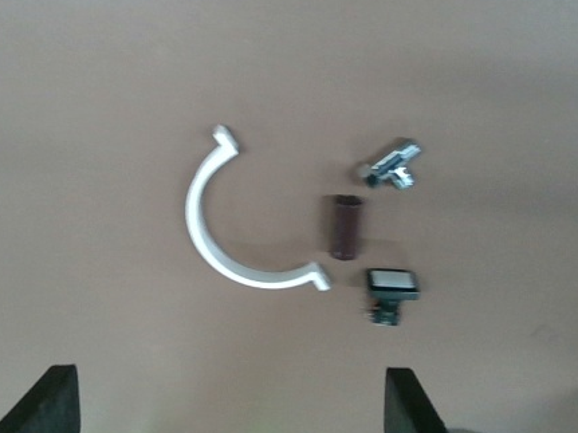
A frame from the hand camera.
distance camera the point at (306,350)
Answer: around 23.9 in
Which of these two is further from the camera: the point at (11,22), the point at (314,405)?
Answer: the point at (314,405)
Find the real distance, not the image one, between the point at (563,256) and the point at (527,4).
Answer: around 10.2 in
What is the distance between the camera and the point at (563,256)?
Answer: around 21.9 in
